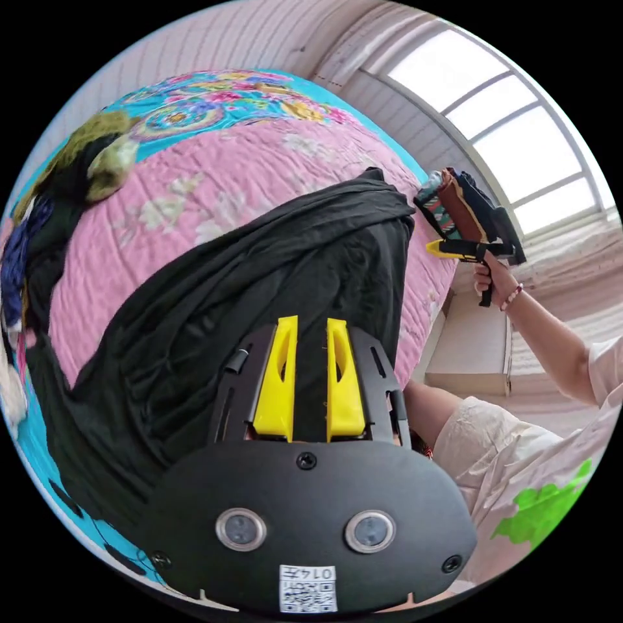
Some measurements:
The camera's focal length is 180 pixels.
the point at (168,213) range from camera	261 millimeters
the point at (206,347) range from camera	252 millimeters
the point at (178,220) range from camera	271 millimeters
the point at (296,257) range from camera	345 millimeters
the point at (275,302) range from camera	321 millimeters
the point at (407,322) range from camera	471 millimeters
